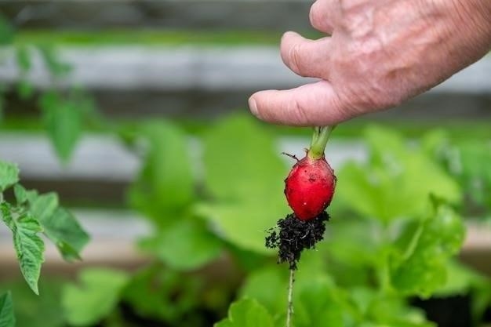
Prompt: Give me the range from the camera to the green stem at (319, 141). Round it.
Response: Maybe 23in.

Prompt: Where along the depth axis is the red radish at (311, 179), counting from the camera? Round it.
Response: I'd estimate 24in.

Prompt: Report the depth value at the clump of soil. Round it.
Response: The clump of soil sits about 24in away.

Prompt: How far into the scene is the spot at pixel (270, 106), counting from the camera? Round it.
Response: Close to 23in.

Prompt: Distance of the spot at pixel (350, 38) from the lens? Round it.
Response: About 23in.

